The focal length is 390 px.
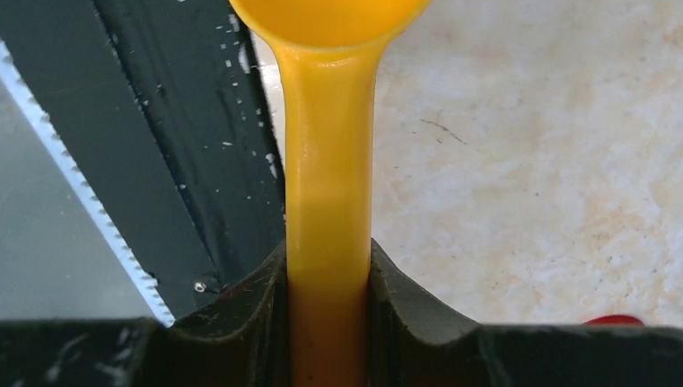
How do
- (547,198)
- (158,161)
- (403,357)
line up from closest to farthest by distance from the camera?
(403,357) < (158,161) < (547,198)

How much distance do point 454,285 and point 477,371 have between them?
0.908ft

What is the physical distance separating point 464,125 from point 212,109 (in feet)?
0.46

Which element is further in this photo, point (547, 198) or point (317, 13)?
point (547, 198)

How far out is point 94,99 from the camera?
20.2cm

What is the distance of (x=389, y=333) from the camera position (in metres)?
0.07

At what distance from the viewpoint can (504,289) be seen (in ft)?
0.99

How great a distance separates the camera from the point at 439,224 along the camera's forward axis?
263 mm

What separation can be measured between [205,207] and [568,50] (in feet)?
0.74

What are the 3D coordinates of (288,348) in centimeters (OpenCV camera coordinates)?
(-1.4, 4.2, 10.5)

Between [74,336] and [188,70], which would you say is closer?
[74,336]

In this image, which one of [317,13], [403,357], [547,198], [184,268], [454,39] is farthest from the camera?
[184,268]

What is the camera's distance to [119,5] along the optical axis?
179mm

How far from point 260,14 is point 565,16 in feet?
0.55

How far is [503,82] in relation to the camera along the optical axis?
0.20 metres

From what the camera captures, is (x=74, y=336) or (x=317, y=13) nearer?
(x=74, y=336)

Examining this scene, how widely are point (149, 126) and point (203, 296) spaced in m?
0.14

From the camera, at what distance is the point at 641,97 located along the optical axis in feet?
0.68

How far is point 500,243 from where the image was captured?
273 millimetres

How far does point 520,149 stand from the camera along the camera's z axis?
0.23 meters

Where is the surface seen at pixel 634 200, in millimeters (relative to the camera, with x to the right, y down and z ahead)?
(191, 5, 249)

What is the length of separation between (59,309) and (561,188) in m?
0.38

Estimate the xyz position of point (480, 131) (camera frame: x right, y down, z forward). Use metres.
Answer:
(0.079, -0.035, 0.220)
